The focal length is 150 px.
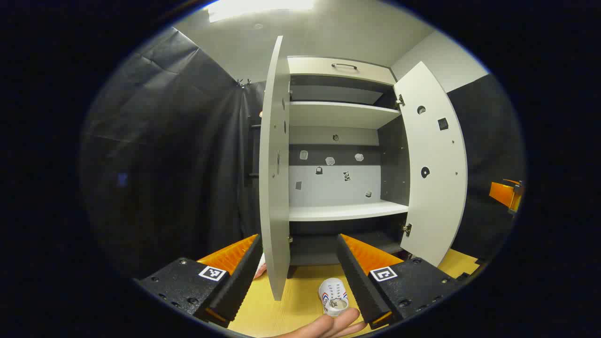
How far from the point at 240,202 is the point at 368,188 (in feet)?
2.59

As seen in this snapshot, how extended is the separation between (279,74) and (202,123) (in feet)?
1.92

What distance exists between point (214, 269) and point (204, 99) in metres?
0.87

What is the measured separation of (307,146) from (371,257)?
2.202ft

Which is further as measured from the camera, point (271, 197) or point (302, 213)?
point (302, 213)

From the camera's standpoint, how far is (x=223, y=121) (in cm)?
80.6

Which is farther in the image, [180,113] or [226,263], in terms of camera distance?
[180,113]

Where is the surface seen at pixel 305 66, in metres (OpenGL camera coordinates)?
(0.023, 0.498, -0.488)

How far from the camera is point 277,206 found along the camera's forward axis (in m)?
0.27

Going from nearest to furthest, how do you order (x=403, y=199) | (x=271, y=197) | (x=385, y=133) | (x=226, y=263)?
1. (x=226, y=263)
2. (x=271, y=197)
3. (x=403, y=199)
4. (x=385, y=133)

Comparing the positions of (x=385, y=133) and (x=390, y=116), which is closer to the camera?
(x=390, y=116)

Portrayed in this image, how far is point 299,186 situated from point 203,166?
50.3 centimetres

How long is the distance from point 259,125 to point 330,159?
1.862 ft

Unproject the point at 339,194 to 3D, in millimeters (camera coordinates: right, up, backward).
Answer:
(195, -134, -722)

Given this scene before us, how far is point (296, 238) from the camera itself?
62.9 cm

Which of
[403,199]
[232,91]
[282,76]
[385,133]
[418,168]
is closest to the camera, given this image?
[282,76]

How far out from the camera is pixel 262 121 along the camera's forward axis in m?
0.21

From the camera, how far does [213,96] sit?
66.8cm

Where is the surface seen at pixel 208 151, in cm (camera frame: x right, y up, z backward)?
(-48.5, 11.2, -68.2)

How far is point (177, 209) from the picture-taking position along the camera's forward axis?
0.45 metres

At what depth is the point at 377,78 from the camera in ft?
1.57

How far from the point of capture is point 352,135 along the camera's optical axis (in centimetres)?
72.8

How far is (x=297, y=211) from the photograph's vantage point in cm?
53.7
